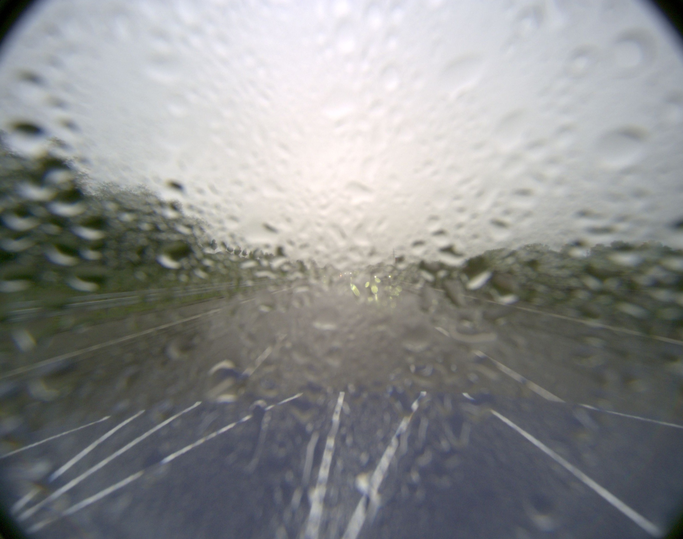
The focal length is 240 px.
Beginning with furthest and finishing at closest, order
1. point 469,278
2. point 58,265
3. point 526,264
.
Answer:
1. point 58,265
2. point 469,278
3. point 526,264

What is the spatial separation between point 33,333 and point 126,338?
2.97 metres

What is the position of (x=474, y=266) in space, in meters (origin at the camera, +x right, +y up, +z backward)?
(7.83, 0.33, -14.26)

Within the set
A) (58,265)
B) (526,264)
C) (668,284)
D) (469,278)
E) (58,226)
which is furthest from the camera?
(58,226)

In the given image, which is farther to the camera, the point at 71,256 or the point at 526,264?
the point at 71,256

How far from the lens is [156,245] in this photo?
93.2 feet

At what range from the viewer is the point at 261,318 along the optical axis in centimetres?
869

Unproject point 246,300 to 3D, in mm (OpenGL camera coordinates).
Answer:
(-5884, -1743, -14598)

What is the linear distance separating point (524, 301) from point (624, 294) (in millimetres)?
3190

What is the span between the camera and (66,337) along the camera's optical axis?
6.83 metres

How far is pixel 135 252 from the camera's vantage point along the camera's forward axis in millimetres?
30099

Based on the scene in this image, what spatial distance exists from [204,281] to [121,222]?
8863 millimetres

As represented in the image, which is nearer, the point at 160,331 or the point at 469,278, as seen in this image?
the point at 160,331

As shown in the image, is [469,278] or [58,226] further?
[58,226]

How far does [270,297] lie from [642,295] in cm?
1628

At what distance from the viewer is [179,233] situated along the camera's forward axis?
108 ft

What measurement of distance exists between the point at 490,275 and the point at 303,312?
10058mm

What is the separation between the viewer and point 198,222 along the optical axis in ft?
130

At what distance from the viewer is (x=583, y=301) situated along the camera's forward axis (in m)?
7.50

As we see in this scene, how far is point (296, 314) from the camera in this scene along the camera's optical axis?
9266 millimetres

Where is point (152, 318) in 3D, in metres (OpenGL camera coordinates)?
(-7.47, -1.82, -9.43)

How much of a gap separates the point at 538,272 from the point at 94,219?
104ft

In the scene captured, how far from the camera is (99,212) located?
19.3 m
